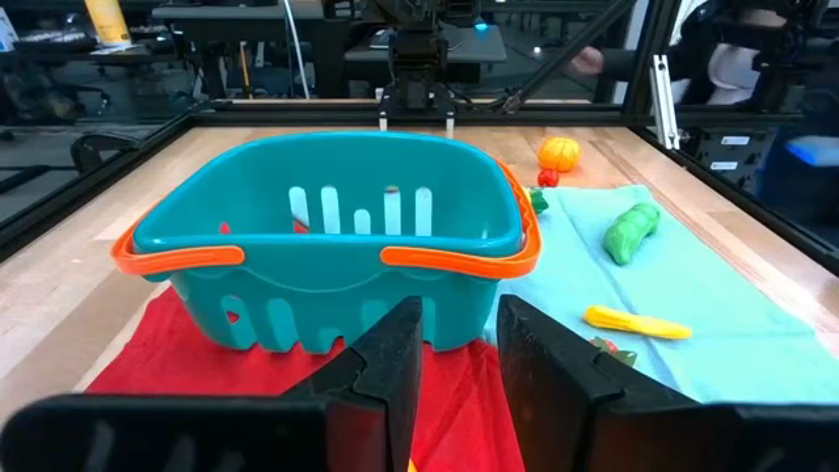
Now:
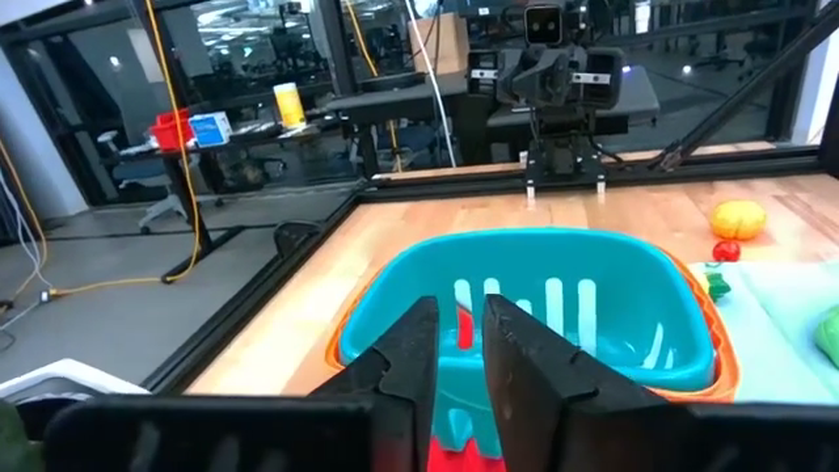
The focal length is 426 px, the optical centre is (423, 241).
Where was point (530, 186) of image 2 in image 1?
[382, 118]
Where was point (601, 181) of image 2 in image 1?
[450, 118]
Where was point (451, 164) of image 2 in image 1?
[305, 97]
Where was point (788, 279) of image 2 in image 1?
[591, 201]
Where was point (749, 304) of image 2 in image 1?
[561, 219]
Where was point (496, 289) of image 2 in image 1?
[334, 197]
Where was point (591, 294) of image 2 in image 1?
[428, 203]
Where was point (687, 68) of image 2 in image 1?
[537, 49]
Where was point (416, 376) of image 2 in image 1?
on the gripper
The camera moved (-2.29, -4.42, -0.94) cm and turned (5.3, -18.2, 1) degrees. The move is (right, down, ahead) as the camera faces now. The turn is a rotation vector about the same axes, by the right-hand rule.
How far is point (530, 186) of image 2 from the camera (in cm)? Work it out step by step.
Match in image 1: (382, 118)
Lens distortion: small
Corrected for the turn = (382, 118) rotated by (-5.3, 18.2, -1) degrees = (517, 158)
Disparity in y = 158 - 186 = -28 px
Pixels from centre = 158 - 241 = -83 px
Depth = (focal length × move down - pixels from centre × move ahead) / disparity = (426 × (-4.42) - (-83) × (-0.94)) / (-28) = (-1882.92 - 78.02) / (-28) = -1960.94 / (-28) = 70.0 cm
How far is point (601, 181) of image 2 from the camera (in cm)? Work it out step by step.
Match in image 1: (450, 118)
Lens distortion: small
Corrected for the turn = (450, 118) rotated by (-5.3, 18.2, -1) degrees = (589, 151)
Disparity in y = 151 - 181 = -30 px
Pixels from centre = 151 - 241 = -90 px
Depth = (focal length × move down - pixels from centre × move ahead) / disparity = (426 × (-4.42) - (-90) × (-0.94)) / (-30) = (-1882.92 - 84.6) / (-30) = -1967.52 / (-30) = 65.6 cm
